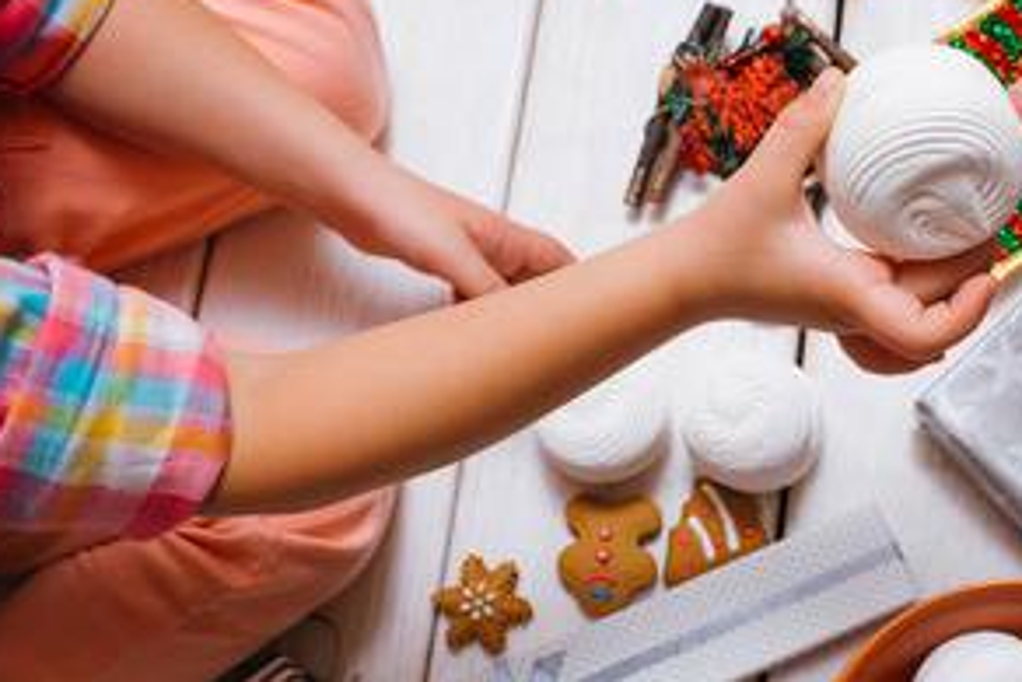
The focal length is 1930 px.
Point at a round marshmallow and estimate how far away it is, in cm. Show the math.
Position in the image: (925, 152)
Opposite edges: (922, 260), (925, 43)
Apparent span = √((925 - 922)² + (260 - 43)²) = 217 px
Real span ≈ 6.6 cm
Distance = focal length × real span / apparent span = 1930 × 6.6 / 217 = 58.7 cm
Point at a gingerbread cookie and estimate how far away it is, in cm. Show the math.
Position in the image: (610, 550)
Opposite edges: (596, 613), (621, 501)
Apparent span = √((621 - 596)² + (613 - 501)²) = 115 px
Real span ≈ 4.4 cm
Distance = focal length × real span / apparent span = 1930 × 4.4 / 115 = 73.8 cm
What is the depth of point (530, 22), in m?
0.80
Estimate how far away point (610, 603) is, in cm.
73.6
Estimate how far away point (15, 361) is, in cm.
57.3
